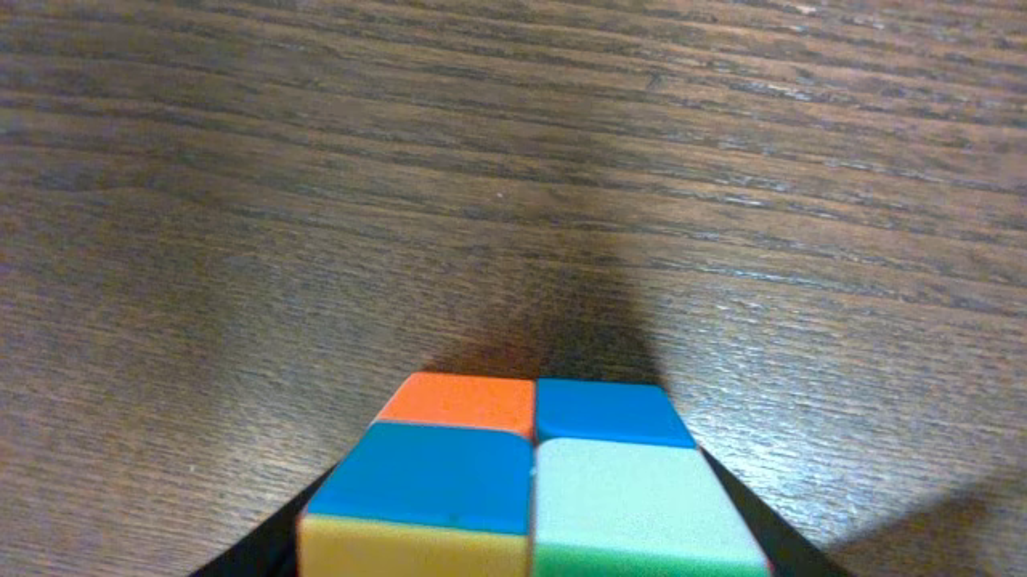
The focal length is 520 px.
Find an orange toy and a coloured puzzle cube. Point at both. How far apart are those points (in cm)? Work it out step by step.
Orange toy: pixel (440, 399), depth ≈ 8.6 cm
Coloured puzzle cube: pixel (422, 510), depth ≈ 5.7 cm
Gap across the image ≈ 0.6 cm
Depth gap = 8.6 - 5.7 = 2.9 cm
Distance = √(gap across the image² + depth gap²) = √(0.6² + 2.9²) = 3.0 cm
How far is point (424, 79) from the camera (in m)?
0.09
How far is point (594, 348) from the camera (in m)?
0.10
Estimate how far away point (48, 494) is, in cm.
11.5
